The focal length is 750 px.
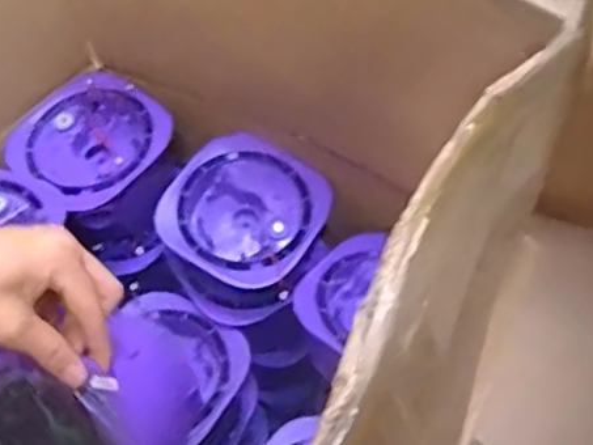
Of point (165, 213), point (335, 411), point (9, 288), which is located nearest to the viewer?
point (335, 411)

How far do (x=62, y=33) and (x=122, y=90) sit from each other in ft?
0.250

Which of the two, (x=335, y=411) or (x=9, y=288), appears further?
(x=9, y=288)

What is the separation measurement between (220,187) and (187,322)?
0.129 metres

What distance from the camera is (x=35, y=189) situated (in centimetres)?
65.8

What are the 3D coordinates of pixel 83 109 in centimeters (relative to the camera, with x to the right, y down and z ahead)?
(-20.5, -10.9, 71.8)

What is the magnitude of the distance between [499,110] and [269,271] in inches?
11.75

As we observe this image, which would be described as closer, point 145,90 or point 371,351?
point 371,351

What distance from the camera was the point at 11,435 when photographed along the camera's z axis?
0.471 metres

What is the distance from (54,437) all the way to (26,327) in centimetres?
9.6

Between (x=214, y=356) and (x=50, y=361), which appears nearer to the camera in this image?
(x=50, y=361)

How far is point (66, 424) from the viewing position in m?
0.462

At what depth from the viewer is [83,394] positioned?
1.491 ft

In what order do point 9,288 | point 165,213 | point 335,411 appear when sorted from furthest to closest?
point 165,213 → point 9,288 → point 335,411

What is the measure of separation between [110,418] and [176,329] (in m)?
0.238

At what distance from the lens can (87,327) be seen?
1.425 ft

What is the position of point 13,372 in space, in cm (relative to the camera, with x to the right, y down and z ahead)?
(-17.3, 9.2, 45.6)

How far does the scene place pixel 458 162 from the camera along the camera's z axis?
0.386 m

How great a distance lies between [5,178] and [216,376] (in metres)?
0.258

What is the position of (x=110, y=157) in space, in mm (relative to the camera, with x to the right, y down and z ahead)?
(-177, -62, 712)

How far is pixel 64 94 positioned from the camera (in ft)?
2.359

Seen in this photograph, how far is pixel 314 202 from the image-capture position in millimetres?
685

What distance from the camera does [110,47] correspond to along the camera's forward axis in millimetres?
705
